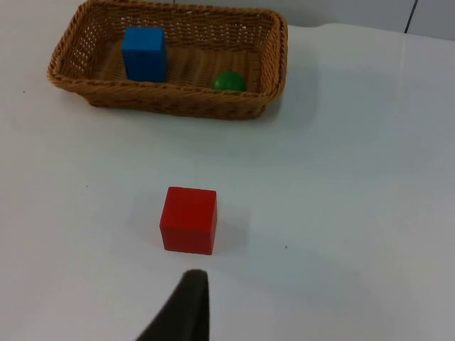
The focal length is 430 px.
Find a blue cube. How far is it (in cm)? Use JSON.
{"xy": [143, 47], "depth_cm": 55.5}
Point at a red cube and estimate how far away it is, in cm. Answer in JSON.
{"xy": [188, 218], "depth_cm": 41.0}
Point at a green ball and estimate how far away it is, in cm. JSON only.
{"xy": [229, 79], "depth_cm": 54.5}
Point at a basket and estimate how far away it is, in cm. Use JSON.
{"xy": [210, 40], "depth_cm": 64.1}
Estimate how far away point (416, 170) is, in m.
0.515
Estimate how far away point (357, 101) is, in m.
0.595
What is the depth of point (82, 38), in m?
0.607
